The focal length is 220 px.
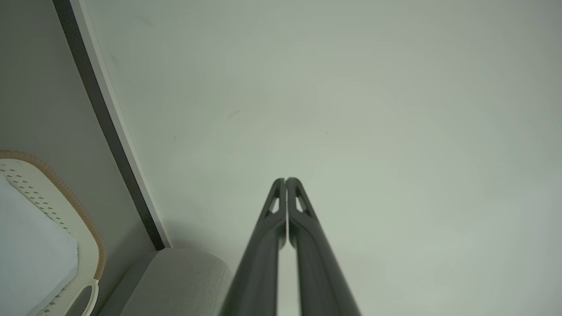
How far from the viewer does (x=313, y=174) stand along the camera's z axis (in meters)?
0.640

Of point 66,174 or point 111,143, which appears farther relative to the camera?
point 111,143

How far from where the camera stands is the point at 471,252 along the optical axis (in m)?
0.792

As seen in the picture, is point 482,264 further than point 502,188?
Yes

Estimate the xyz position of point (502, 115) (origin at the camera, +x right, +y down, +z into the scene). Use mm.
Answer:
(575, -135, 529)

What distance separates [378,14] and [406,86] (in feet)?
0.572

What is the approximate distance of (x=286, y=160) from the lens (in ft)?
2.032

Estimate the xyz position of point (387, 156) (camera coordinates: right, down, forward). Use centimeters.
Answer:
(30.1, -3.3, 60.5)

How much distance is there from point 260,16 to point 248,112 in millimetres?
210

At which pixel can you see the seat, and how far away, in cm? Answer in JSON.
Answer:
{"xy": [184, 281], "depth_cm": 59.9}

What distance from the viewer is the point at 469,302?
97.0 centimetres

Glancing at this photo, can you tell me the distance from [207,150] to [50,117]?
0.342 metres

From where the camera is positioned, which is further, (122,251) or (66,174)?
(122,251)

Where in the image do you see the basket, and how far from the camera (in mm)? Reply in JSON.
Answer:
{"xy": [66, 206], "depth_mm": 365}

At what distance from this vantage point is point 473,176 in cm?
62.6

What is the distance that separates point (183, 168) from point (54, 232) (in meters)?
0.319

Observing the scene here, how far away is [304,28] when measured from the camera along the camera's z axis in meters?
0.451

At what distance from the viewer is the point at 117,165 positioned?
0.635 m

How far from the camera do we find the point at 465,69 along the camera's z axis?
0.481 m
